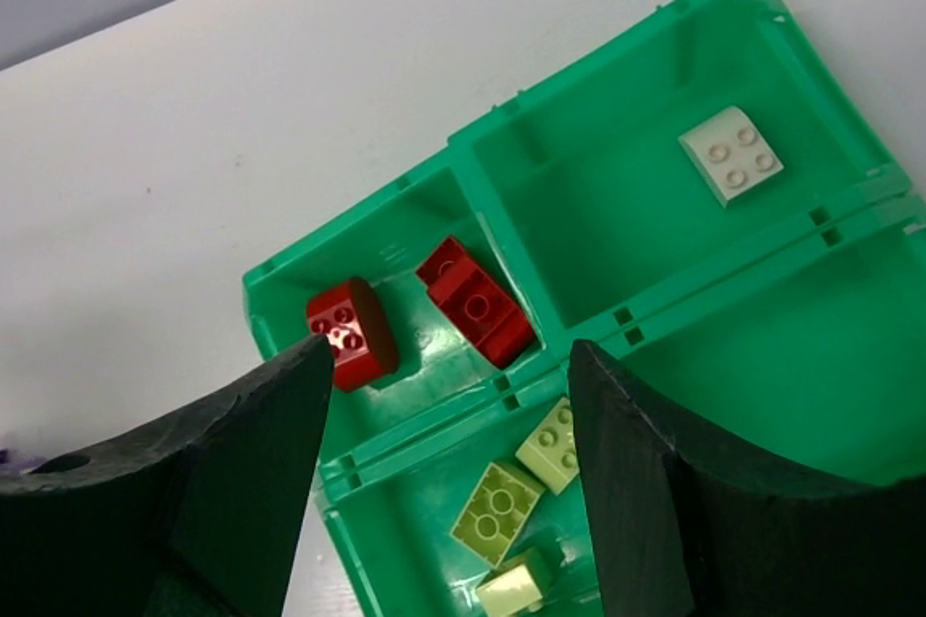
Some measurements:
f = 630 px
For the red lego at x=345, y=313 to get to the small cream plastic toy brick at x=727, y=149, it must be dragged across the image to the right.
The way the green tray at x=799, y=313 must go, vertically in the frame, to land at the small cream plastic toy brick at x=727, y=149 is up.
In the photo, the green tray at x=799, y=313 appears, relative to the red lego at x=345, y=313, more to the right.
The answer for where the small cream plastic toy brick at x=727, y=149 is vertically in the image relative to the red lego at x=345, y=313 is up.
